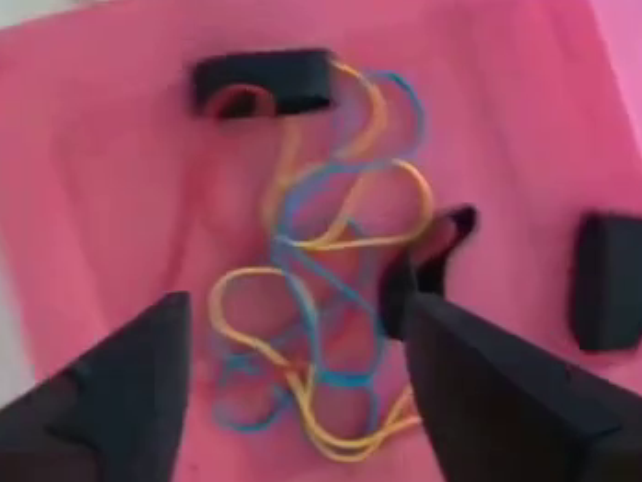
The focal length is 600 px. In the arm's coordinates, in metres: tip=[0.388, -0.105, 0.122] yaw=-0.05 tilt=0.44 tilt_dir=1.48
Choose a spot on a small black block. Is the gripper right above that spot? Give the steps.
Small black block: pixel (613, 282)
Where the gripper would land: (272, 294)
Offset right in the image: about 0.131 m
Offset up in the image: about 0.006 m
Image right, in the arm's axes = (cos(yaw), sin(yaw)) = (cos(-0.05), sin(-0.05)) = (0.999, -0.050)
Image up, in the arm's axes = (-sin(yaw), cos(yaw)) = (0.050, 0.999)
Move = offset right * image right + offset up * image up = 0.131 * (0.999, -0.050) + 0.006 * (0.050, 0.999) = (0.131, -0.001) m
Target = tip + move = (0.388, -0.105) + (0.131, -0.001) = (0.519, -0.106) m
Length of the move = sqrt(0.131^2 + (-0.001)^2) = 0.131 m
Lined up (within 0.02 m)? 0.131 >= 0.02, so no
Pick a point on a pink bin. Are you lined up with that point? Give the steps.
Pink bin: pixel (573, 13)
Where the gripper would land: (272, 294)
Offset right in the image: about 0.128 m
Offset up in the image: about 0.120 m
Image right, in the arm's axes = (cos(yaw), sin(yaw)) = (cos(-0.05), sin(-0.05)) = (0.999, -0.050)
Image up, in the arm's axes = (-sin(yaw), cos(yaw)) = (0.050, 0.999)
Move = offset right * image right + offset up * image up = 0.128 * (0.999, -0.050) + 0.120 * (0.050, 0.999) = (0.134, 0.113) m
Target = tip + move = (0.388, -0.105) + (0.134, 0.113) = (0.522, 0.008) m
Length of the move = sqrt(0.134^2 + 0.113^2) = 0.175 m
Lined up (within 0.02 m)? 0.175 >= 0.02, so no
